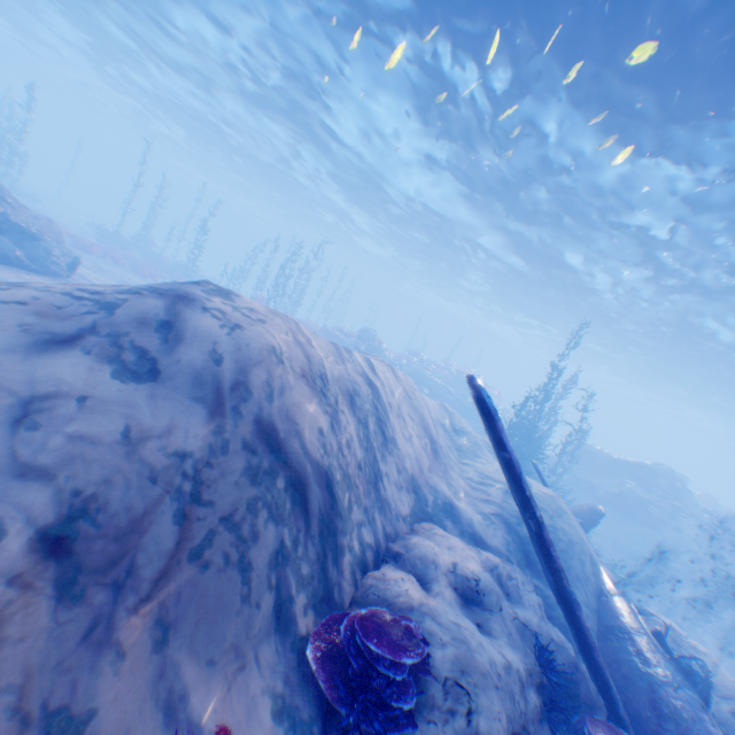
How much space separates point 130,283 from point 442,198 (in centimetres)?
1827

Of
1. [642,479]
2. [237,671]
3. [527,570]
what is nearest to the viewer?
[237,671]

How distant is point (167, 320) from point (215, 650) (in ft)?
10.6

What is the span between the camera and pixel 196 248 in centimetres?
2906

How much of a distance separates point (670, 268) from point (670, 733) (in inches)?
716

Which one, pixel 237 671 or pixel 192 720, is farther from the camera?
pixel 237 671

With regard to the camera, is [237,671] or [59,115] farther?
[59,115]

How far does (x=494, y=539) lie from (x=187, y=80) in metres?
32.1

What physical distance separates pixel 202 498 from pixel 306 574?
5.26 feet

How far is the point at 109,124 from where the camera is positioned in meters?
57.5

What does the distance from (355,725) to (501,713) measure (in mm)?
1494

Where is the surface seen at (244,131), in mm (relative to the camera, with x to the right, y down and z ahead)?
(-9684, -18513, 28828)

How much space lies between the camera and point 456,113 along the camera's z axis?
14.3 m

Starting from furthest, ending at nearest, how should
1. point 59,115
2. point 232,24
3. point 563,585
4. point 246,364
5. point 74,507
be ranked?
point 59,115 → point 232,24 → point 563,585 → point 246,364 → point 74,507

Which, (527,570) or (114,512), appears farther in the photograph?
(527,570)

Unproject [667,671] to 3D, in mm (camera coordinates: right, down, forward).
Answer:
(5257, 5318, 6434)

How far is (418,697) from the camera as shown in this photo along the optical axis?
3818 millimetres

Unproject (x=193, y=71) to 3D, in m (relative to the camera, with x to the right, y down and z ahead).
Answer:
(-10.83, -18.41, 22.88)

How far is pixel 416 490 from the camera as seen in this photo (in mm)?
7438

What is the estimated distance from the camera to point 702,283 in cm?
1698

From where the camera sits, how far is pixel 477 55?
37.1 ft

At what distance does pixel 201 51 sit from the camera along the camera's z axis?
19.8 m

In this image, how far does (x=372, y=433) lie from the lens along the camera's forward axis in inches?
261
